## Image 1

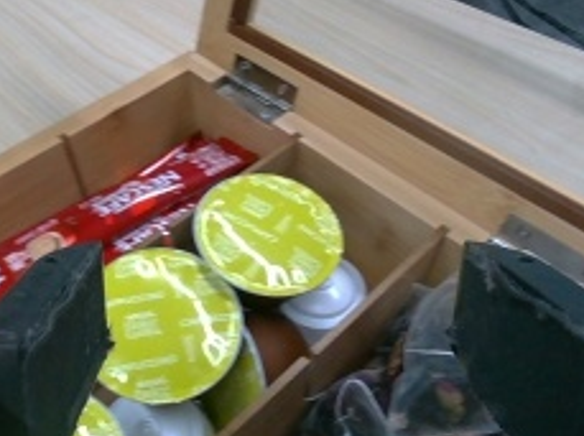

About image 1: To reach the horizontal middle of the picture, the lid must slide right.
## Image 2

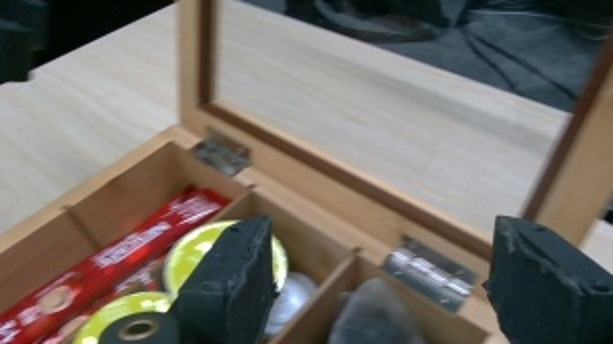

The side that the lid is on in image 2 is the right.
